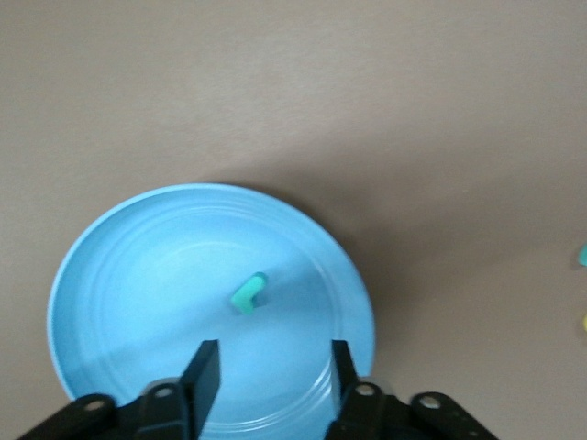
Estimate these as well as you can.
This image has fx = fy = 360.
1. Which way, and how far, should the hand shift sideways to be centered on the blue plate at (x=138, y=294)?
I'd say 91 millimetres to the left.
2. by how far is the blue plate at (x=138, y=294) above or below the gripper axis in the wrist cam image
Estimate: 11 millimetres up.
